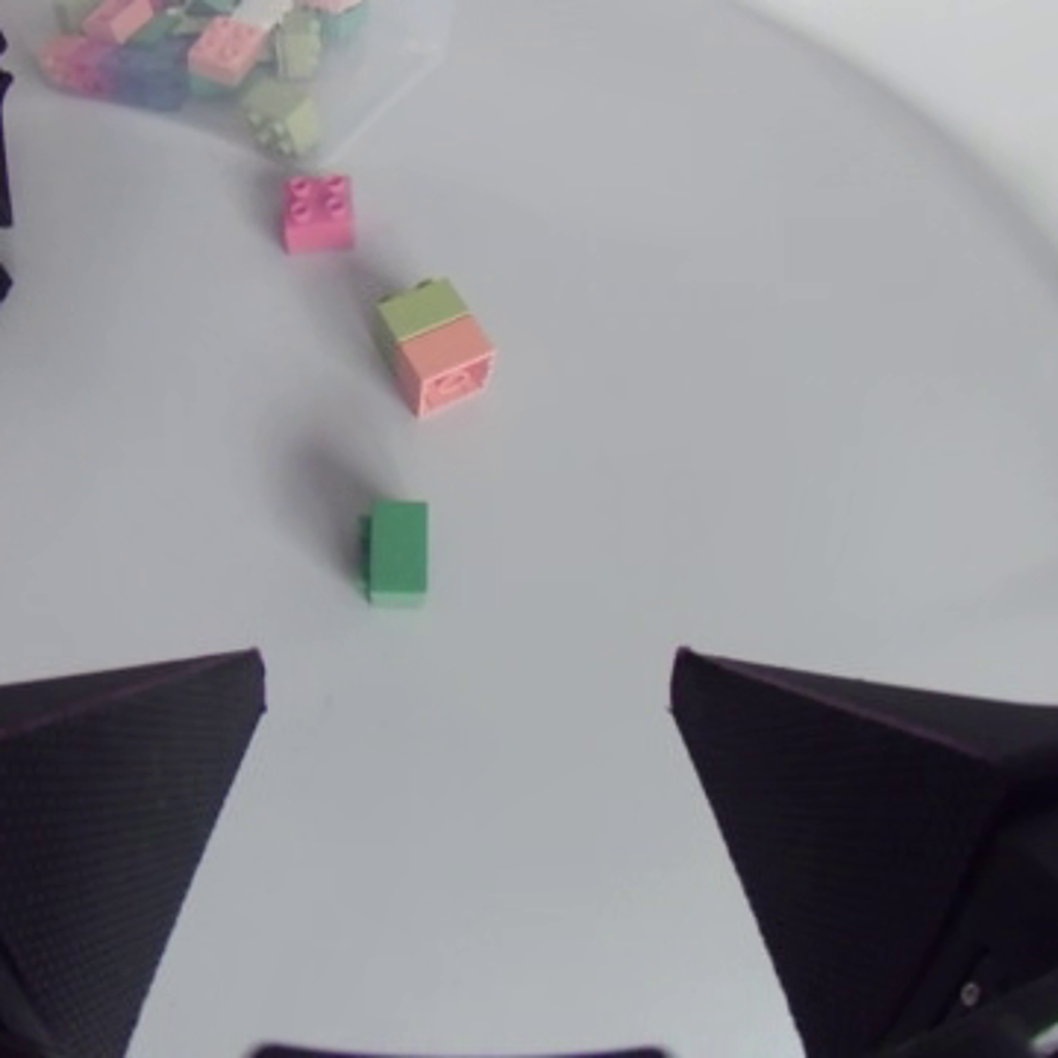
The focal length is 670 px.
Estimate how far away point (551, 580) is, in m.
0.25
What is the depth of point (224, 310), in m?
0.27
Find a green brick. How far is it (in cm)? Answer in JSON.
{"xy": [395, 551], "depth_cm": 21.8}
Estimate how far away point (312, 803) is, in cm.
21.7
